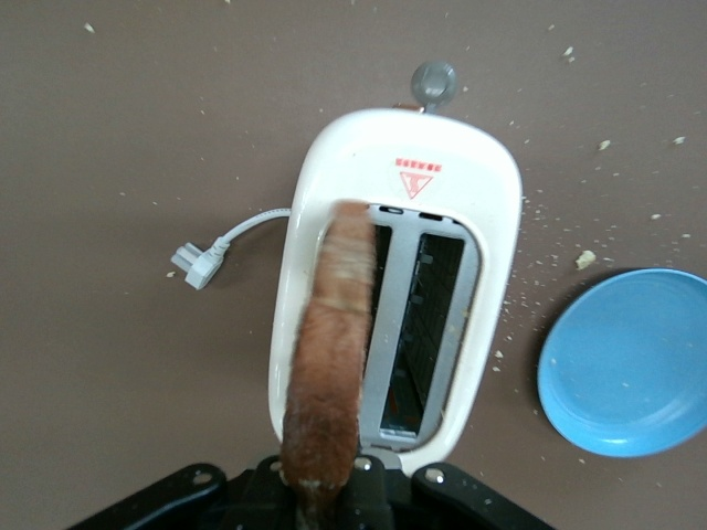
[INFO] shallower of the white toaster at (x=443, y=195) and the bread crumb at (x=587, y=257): the white toaster
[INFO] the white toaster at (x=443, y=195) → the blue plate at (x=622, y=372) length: 33cm
